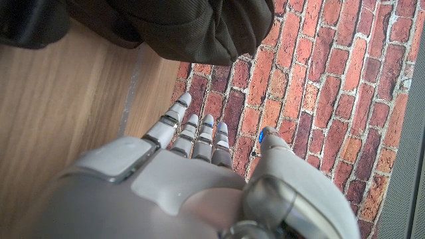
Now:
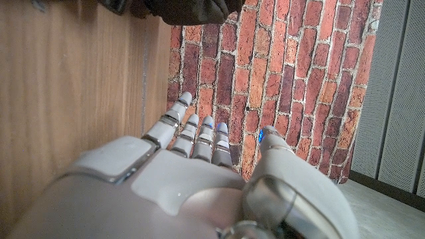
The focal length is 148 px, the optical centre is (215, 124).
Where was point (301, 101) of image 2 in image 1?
[318, 155]
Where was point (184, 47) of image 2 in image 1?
[192, 78]
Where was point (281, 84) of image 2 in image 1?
[296, 132]
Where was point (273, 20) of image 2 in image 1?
[292, 63]
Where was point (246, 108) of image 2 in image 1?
[252, 153]
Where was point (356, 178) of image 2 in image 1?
out of view
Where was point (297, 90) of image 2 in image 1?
[315, 142]
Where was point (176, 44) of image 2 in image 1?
[184, 73]
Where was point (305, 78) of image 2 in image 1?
[325, 129]
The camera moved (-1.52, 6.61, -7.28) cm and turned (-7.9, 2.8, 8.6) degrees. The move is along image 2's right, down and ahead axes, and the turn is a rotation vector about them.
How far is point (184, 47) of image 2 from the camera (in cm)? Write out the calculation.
Same point in image 1: (192, 78)
Lens distortion: small, but non-square pixels can throw off triangulation
Estimated depth ≈ 54.7 cm
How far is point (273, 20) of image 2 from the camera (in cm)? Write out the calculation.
Same point in image 1: (292, 63)
Lens distortion: small, but non-square pixels can throw off triangulation
Estimated depth ≈ 57.7 cm
